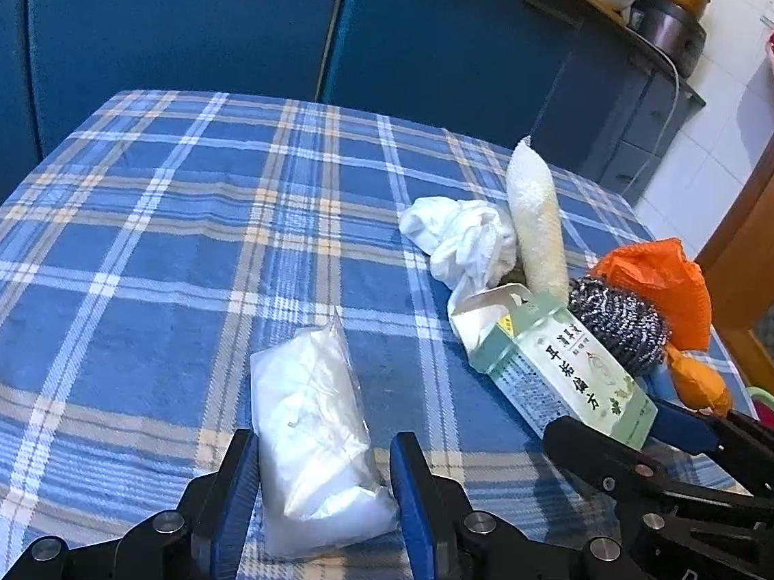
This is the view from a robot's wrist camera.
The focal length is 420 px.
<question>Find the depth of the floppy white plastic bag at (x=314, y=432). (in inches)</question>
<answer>4.4</answer>
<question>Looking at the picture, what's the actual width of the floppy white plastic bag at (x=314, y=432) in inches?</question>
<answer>1.2</answer>
